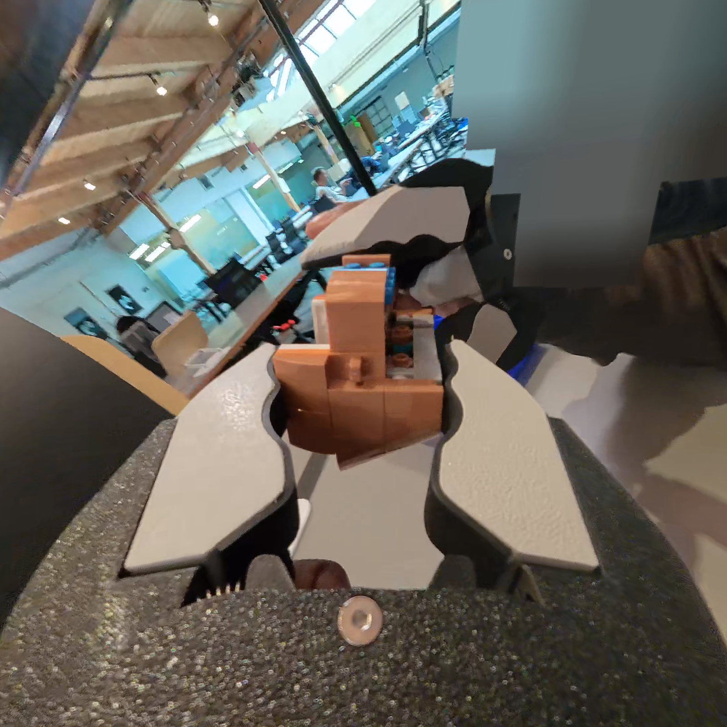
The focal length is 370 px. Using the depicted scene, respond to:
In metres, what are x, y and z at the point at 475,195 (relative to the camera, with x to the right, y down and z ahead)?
(0.055, -0.083, 0.182)

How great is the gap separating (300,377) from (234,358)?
7.302 feet

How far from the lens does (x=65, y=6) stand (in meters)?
1.851

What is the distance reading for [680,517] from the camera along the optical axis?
0.918 ft

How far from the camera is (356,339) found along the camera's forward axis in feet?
0.332

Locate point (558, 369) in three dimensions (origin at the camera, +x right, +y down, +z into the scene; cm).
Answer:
(24.9, 0.8, 46.6)

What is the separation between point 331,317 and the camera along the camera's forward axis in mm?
100

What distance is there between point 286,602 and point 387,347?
8.8 cm

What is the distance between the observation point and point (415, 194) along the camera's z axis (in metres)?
0.159

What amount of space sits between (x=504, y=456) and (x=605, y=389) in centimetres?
40.3

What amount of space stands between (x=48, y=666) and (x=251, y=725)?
3.0 cm

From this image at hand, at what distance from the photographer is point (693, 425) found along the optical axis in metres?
0.326

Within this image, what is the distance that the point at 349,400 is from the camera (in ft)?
0.342

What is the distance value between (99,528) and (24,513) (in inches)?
18.51

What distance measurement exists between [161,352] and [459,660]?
6.905 ft

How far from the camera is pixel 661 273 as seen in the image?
0.934ft

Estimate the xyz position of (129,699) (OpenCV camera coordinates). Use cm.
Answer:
(-2.8, 3.9, 4.2)

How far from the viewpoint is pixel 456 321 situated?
0.610 ft
